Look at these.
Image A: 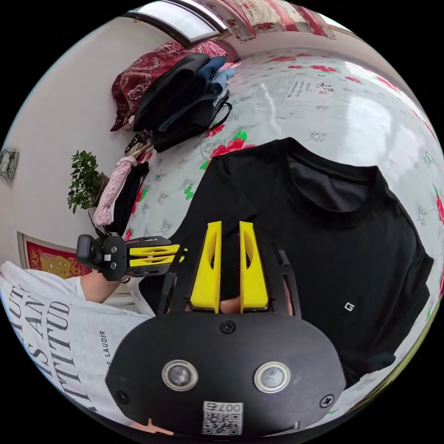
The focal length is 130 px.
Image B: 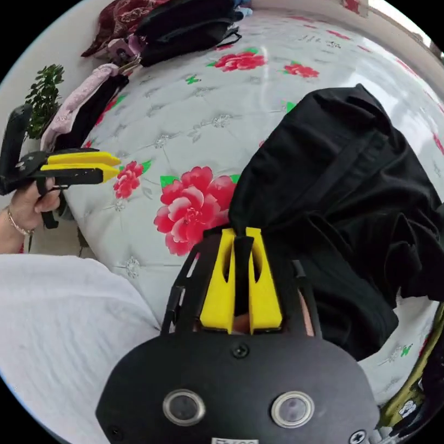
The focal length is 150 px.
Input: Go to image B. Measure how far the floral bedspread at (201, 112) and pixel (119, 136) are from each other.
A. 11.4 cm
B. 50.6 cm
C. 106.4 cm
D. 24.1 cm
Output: D
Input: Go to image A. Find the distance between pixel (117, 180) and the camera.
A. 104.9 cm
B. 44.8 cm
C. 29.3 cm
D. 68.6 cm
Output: B
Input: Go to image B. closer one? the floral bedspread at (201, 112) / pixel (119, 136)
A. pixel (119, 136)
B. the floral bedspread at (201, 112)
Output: B
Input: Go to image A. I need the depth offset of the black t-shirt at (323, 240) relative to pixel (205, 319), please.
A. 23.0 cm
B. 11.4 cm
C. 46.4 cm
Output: B
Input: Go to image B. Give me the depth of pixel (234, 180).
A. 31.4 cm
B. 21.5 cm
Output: B
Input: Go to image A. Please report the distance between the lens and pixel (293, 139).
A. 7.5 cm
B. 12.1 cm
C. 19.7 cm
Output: C
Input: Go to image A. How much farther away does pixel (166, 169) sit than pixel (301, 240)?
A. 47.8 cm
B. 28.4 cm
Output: B
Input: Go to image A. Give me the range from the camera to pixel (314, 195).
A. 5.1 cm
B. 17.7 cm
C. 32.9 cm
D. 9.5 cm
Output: B
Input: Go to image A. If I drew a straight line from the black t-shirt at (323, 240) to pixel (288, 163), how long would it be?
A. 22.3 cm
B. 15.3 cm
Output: B
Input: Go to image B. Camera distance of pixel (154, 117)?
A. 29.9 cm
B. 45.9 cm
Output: A
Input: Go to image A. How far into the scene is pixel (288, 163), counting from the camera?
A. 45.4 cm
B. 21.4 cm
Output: B
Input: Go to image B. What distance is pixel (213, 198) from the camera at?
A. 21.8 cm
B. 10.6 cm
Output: A
